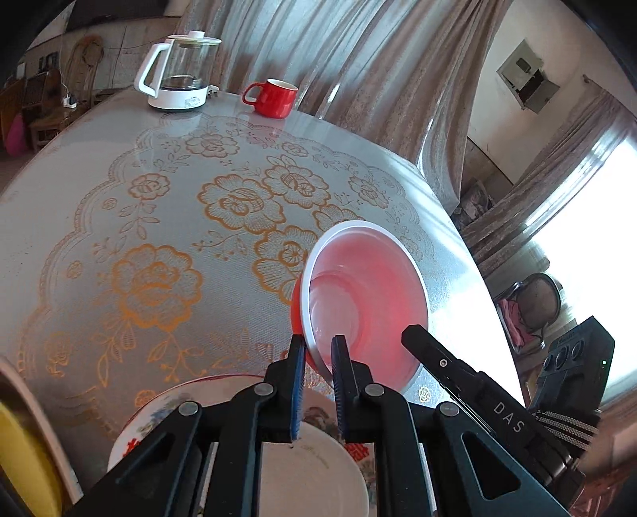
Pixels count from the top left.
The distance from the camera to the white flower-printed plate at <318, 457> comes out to 0.14 m.
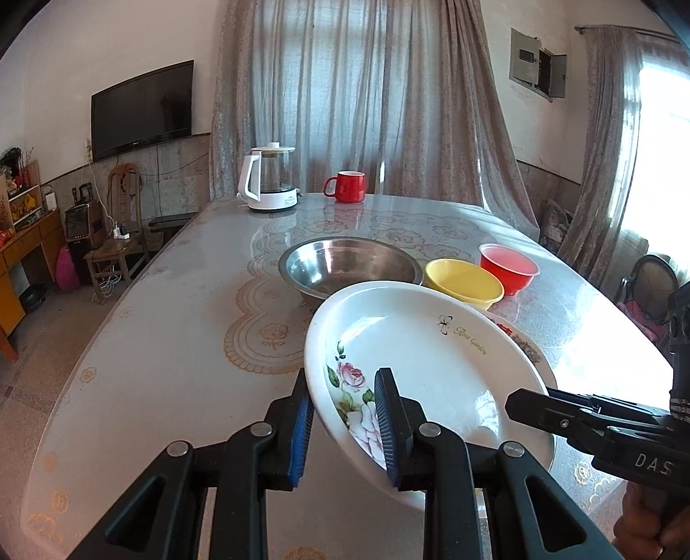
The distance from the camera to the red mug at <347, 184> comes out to 0.77 m.
